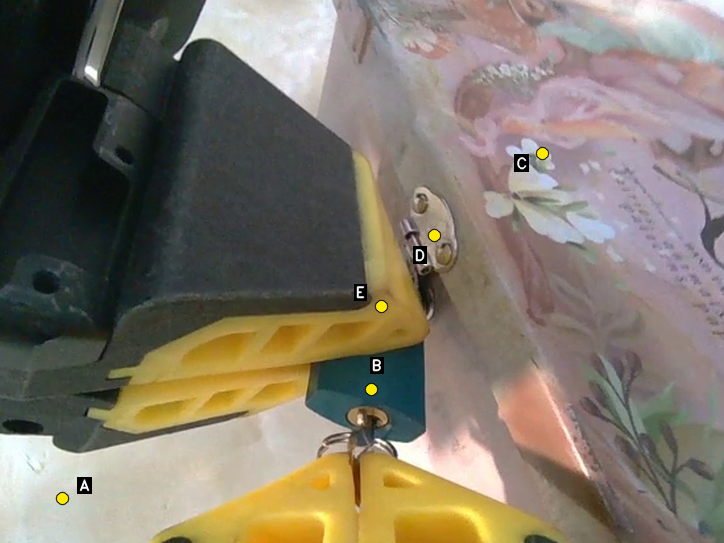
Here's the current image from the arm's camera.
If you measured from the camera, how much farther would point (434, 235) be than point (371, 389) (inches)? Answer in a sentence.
Point (434, 235) is more remote from the camera than point (371, 389) by 0.8 in.
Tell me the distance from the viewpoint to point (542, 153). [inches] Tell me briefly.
The depth of point (542, 153) is 5.5 in.
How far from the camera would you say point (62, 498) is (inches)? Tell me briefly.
Judging by eye, point (62, 498) is 6.5 in from the camera.
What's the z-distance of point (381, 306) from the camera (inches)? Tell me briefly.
The depth of point (381, 306) is 3.4 in.
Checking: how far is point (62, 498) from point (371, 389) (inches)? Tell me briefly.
The straight-line distance between point (62, 498) and point (371, 389) is 5.2 in.
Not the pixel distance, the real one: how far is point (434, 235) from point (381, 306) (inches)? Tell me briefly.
Between point (434, 235) and point (381, 306), the distance is 1.5 in.
